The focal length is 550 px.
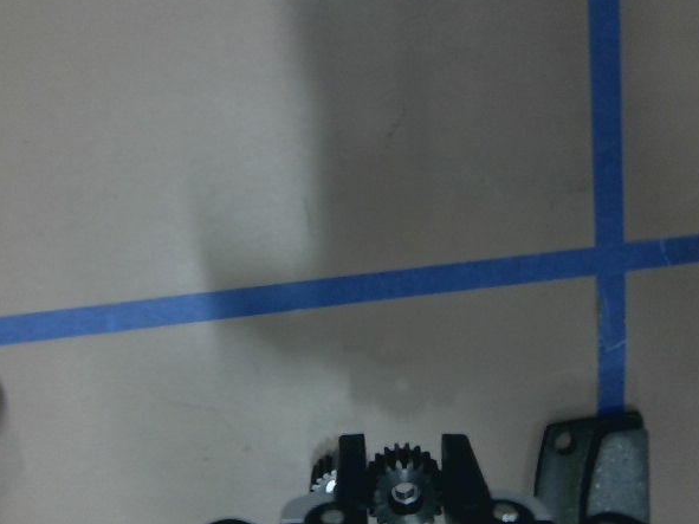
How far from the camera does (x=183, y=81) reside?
172 mm

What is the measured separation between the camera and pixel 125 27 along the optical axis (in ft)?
0.552

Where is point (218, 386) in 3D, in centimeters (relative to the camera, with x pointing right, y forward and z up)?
(-4.6, 19.2, -4.3)

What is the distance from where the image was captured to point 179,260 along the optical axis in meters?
0.183

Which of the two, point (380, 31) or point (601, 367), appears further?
point (601, 367)

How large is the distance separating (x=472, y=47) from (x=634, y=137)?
0.061m

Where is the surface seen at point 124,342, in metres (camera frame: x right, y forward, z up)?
(-0.076, 0.188, -0.027)

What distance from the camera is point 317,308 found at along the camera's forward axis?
0.187 meters

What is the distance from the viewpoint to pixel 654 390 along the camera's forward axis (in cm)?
19.7

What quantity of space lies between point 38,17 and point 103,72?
0.94 inches

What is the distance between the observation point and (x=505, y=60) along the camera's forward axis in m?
0.173

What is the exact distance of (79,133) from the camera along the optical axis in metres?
0.174

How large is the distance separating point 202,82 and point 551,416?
0.545ft

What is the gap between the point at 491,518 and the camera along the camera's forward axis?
11.0 centimetres

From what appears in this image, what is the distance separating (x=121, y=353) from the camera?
188mm

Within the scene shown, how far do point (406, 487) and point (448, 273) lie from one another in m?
0.072

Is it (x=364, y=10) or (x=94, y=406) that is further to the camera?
(x=94, y=406)

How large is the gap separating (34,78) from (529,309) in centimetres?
17.6

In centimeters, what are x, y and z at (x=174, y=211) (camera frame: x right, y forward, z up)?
(-5.7, 17.9, 1.6)

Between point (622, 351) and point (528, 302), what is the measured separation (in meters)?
0.040
